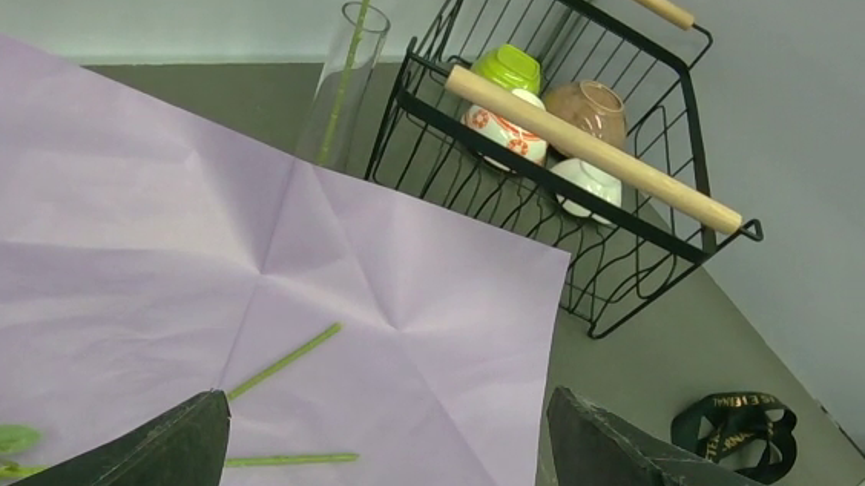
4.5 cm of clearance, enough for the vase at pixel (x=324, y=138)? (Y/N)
Y.
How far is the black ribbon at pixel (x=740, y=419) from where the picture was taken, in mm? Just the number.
613
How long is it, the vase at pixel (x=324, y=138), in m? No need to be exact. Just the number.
0.12
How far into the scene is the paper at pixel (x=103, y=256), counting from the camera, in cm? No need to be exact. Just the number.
48
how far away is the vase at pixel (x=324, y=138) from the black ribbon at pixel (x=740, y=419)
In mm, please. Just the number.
502
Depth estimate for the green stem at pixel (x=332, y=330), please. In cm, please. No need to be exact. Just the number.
51
